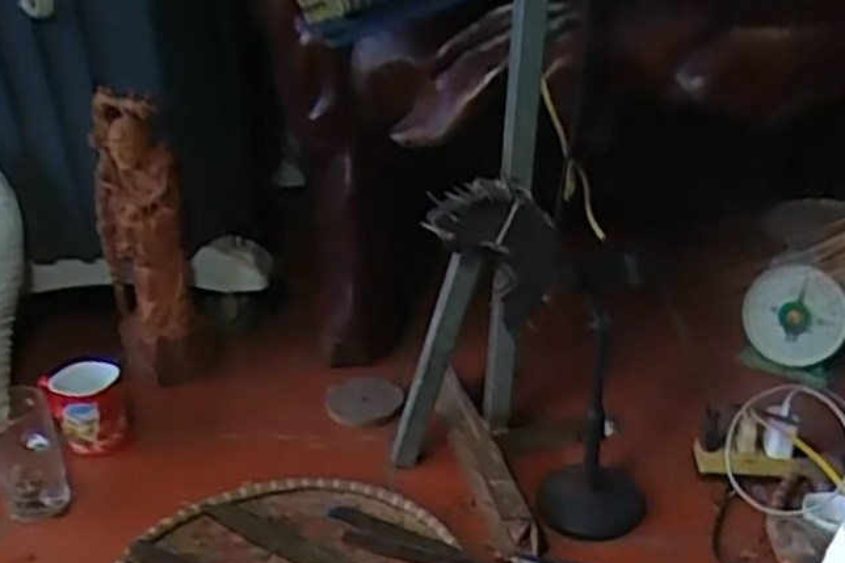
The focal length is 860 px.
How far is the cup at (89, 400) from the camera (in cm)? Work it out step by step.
Edge pixels: (87, 357), (87, 456)
Actual span ≈ 11.8 cm
Apparent span = 456 − 357 = 99 px
Depth = focal length × actual span / apparent span = 860 × 11.8 / 99 = 102.5 cm
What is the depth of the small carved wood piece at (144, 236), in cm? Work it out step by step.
Edge pixels: (123, 94), (161, 386)
Actual span ≈ 38.4 cm
Apparent span = √((161 − 123)² + (386 − 94)²) = 294 px
Depth = focal length × actual span / apparent span = 860 × 38.4 / 294 = 112.3 cm
